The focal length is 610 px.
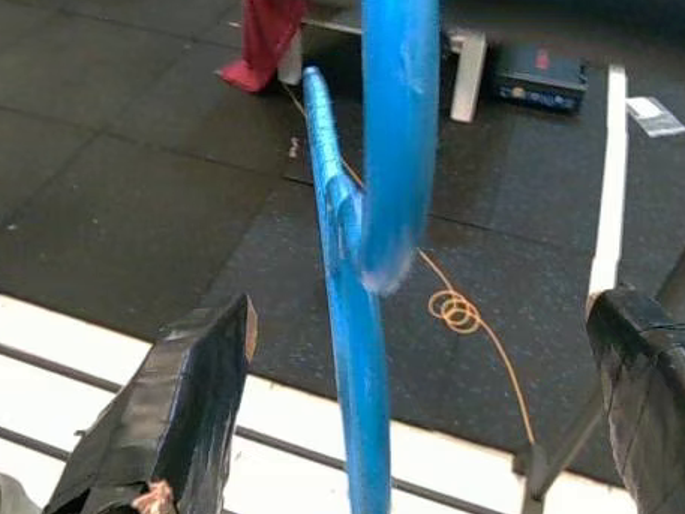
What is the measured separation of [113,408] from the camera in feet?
0.252

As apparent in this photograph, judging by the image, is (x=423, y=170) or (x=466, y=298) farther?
(x=466, y=298)

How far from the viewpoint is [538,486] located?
0.738 meters

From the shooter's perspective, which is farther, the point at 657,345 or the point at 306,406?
the point at 306,406

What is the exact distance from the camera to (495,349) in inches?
39.83

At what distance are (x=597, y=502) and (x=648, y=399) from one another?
914 millimetres

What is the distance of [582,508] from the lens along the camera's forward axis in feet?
2.834

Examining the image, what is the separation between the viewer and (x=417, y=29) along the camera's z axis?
0.202ft

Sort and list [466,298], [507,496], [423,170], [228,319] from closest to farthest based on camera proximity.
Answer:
[423,170] < [228,319] < [507,496] < [466,298]

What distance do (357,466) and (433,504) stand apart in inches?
33.37

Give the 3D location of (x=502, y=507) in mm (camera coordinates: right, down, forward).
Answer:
(227, 354, 860)

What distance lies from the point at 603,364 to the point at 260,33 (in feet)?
4.260

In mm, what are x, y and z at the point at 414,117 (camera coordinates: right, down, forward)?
(8, -15, 64)

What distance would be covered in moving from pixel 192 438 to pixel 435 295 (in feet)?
3.359

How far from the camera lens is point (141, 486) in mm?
66

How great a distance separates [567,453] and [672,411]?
2.131 feet

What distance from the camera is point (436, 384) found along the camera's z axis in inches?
38.38

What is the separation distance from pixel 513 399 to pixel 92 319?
2.336ft

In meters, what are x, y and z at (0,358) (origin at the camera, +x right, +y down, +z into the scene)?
(-0.554, 0.165, 1.005)

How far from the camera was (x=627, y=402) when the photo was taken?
8.9 centimetres

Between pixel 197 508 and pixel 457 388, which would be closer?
pixel 197 508

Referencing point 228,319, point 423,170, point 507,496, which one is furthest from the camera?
point 507,496

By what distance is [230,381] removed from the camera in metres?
0.095
